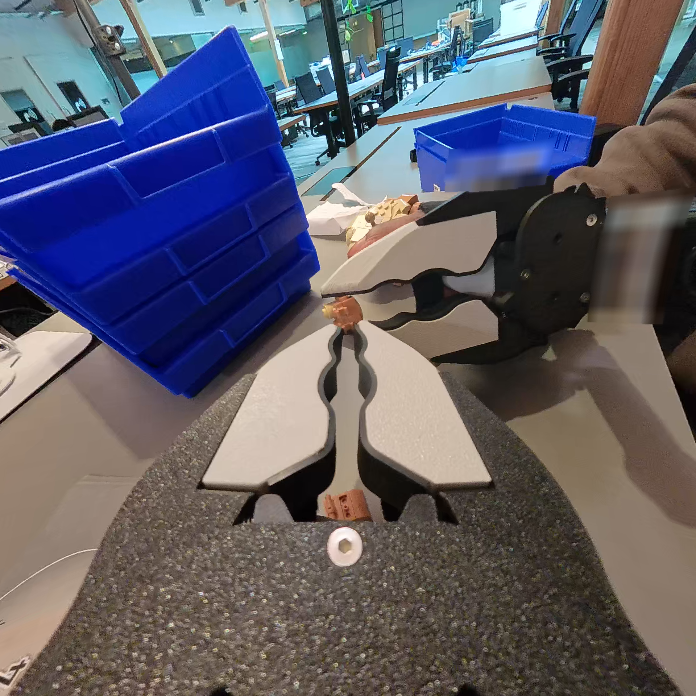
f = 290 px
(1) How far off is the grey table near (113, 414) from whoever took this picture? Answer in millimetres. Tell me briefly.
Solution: The grey table near (113, 414) sits 282 millimetres from the camera.
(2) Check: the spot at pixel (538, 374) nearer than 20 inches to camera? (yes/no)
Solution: yes
